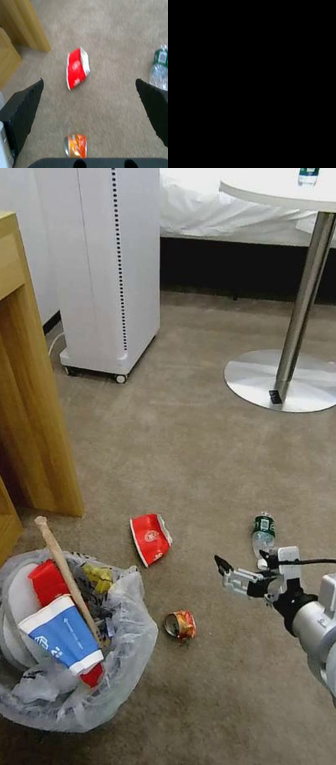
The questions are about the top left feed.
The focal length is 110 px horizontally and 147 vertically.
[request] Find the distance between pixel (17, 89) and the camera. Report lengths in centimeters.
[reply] It's about 60.0 centimeters away.
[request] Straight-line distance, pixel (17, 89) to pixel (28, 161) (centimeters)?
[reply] Roughly 30.7 centimeters.
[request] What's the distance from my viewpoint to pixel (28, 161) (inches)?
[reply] Close to 16.6 inches.
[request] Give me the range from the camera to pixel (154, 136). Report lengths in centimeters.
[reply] The camera is 38.8 centimeters from pixel (154, 136).
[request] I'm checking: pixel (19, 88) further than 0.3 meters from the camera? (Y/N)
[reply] Y.
